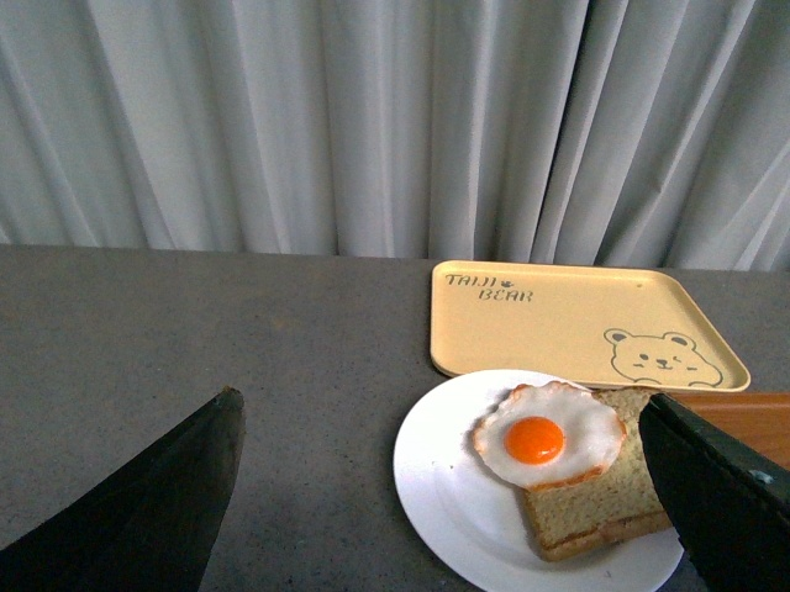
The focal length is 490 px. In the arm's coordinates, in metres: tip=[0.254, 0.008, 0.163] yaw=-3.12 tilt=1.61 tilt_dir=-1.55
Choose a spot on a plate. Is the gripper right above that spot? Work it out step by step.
Plate: at (464, 512)
Going straight down, the gripper lands: below the image
Offset right in the image ≈ 0.048 m
Offset up in the image ≈ 0.159 m
Image right, in the arm's axes = (cos(yaw), sin(yaw)) = (cos(-3.12), sin(-3.12)) = (-1.000, -0.022)
Image up, in the arm's axes = (-sin(yaw), cos(yaw)) = (0.022, -1.000)
Move = offset right * image right + offset up * image up = 0.048 * (-1.000, -0.022) + 0.159 * (0.022, -1.000) = (-0.045, -0.160) m
New position = tip + move = (0.254, 0.008) + (-0.045, -0.160) = (0.209, -0.152) m
Distance to move = sqrt((-0.045)^2 + (-0.160)^2) = 0.166 m
Lined up (within 0.02 m)? 0.166 >= 0.02, so no
